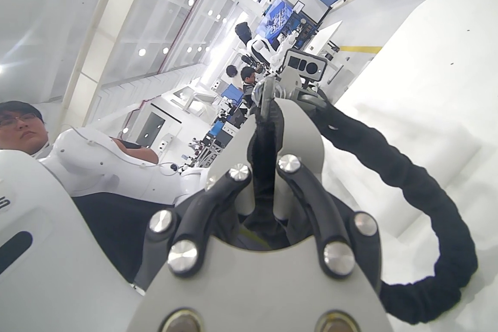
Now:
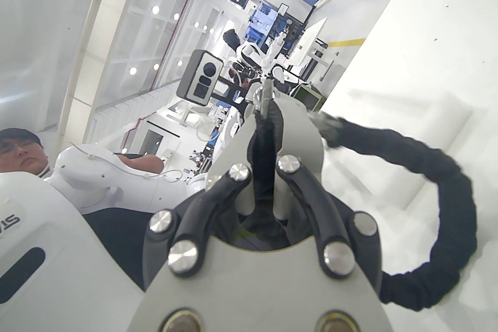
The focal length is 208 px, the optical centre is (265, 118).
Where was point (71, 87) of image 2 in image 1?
[80, 62]
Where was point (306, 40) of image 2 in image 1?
[318, 41]
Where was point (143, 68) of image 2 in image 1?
[152, 50]
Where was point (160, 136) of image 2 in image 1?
[162, 120]
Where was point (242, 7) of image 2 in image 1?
[258, 0]
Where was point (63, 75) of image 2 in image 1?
[73, 49]
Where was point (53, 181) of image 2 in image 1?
[48, 162]
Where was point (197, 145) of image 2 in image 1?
[198, 133]
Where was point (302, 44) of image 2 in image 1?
[314, 45]
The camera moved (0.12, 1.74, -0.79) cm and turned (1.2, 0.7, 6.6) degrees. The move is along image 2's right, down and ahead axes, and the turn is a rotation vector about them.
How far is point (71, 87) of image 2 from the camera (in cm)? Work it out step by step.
Same point in image 1: (80, 62)
Lens distortion: too large to triangulate
Estimated depth ≈ 392.1 cm
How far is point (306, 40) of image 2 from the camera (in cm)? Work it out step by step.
Same point in image 1: (318, 41)
Lens distortion: small
Without the rotation = (318, 41) rotated by (-1.2, -0.7, -6.6) degrees = (306, 41)
Parallax in y = 41 - 40 = 1 px, too small to triangulate
Estimated depth ≈ 253.2 cm
